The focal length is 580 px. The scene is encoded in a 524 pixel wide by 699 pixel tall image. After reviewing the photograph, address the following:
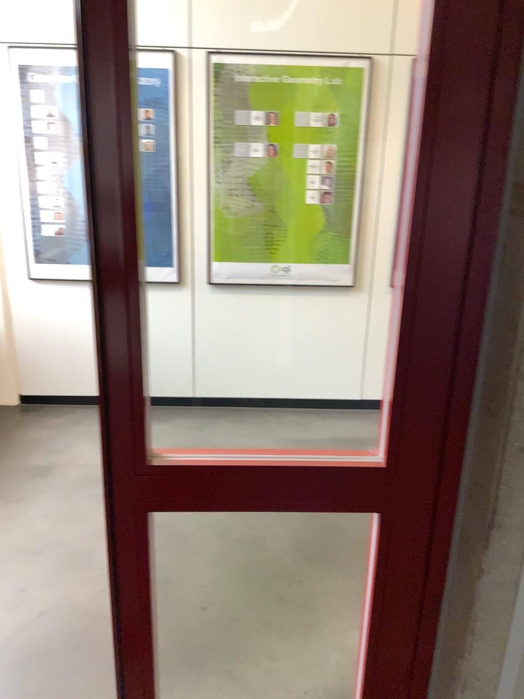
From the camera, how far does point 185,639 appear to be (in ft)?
6.59

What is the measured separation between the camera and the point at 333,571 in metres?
2.37

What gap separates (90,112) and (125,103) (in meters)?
0.07

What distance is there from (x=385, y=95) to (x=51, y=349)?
252 centimetres

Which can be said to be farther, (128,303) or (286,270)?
(286,270)

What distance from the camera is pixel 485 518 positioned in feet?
3.13

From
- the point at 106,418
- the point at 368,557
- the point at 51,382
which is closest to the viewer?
the point at 106,418

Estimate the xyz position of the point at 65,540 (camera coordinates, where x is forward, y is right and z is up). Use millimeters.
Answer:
(2482, -831, -845)

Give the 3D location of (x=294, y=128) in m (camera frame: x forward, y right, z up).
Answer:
(3.33, 0.19, 1.22)

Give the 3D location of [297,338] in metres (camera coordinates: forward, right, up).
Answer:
(3.77, 0.24, 0.02)

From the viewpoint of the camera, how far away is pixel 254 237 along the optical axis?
3.53 metres

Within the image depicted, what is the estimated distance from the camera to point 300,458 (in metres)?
0.99

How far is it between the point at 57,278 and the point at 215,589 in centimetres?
217

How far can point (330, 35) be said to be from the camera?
3.22 metres

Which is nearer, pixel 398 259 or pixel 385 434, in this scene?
pixel 398 259

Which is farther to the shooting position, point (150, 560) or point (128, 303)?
point (150, 560)

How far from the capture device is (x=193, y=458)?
39.5 inches

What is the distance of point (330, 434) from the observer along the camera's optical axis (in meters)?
3.67

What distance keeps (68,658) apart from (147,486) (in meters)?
1.29

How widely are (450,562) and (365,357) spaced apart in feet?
9.21

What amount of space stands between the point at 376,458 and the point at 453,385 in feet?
0.59

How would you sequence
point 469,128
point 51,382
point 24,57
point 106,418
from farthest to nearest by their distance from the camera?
point 51,382, point 24,57, point 106,418, point 469,128

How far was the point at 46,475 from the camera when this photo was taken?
2.99 m
